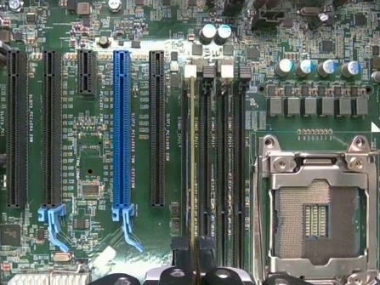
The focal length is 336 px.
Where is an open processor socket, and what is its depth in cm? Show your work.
Position in the image: (314, 218)
Opposite edges: (268, 219), (377, 216)
Size in pixels = √((377 - 268)² + (219 - 216)²) = 109 px
Actual size ≈ 6.8 cm
Distance from the camera = focal length × actual size / size in pixels = 336 × 6.8 / 109 = 21.0 cm
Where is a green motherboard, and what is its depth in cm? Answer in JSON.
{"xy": [94, 35], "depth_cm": 20.1}
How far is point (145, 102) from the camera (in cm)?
20.1
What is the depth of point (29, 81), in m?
0.200
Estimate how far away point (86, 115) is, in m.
0.200
